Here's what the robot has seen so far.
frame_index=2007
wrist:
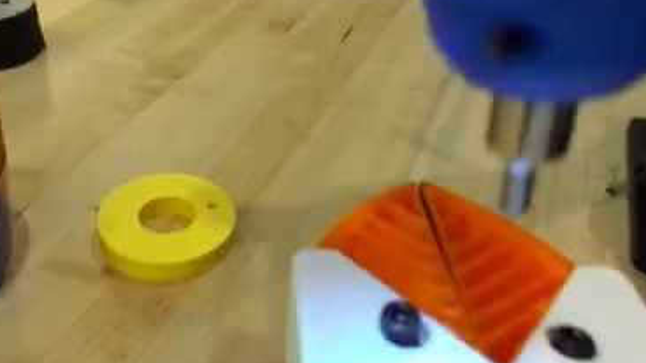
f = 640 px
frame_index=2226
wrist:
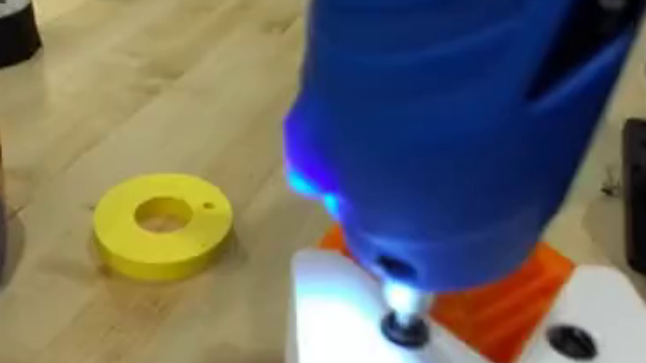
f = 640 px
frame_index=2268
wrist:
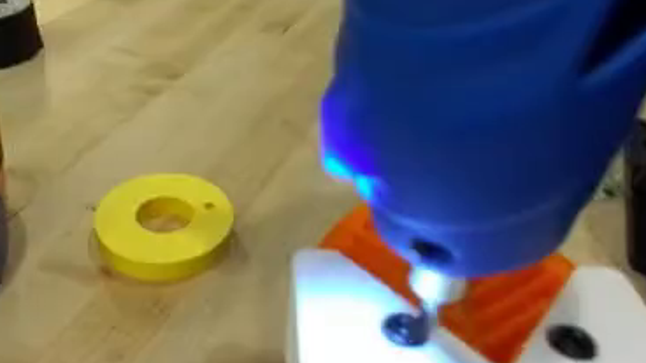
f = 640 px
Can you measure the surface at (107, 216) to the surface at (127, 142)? ~10.7cm
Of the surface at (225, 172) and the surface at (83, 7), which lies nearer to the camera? The surface at (225, 172)
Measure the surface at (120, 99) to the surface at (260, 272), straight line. ~23.8cm
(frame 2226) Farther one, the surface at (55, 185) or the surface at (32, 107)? The surface at (32, 107)
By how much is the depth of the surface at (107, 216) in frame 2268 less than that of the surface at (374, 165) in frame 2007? 10.2cm
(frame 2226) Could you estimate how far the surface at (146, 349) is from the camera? ~33.9cm
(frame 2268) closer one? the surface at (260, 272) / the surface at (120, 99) The surface at (260, 272)
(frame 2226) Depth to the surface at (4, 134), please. ~48.1cm
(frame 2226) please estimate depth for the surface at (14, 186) ~43.3cm
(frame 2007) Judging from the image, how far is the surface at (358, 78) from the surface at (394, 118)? ~7.5cm
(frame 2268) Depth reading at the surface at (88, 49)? ~60.6cm
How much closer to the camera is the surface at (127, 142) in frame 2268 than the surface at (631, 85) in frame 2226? 17.0cm
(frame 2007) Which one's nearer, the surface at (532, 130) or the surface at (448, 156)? The surface at (532, 130)
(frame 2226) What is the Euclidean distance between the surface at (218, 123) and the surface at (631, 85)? ~41.3cm
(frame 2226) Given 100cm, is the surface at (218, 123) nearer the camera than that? Yes
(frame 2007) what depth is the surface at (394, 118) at ~56.1cm
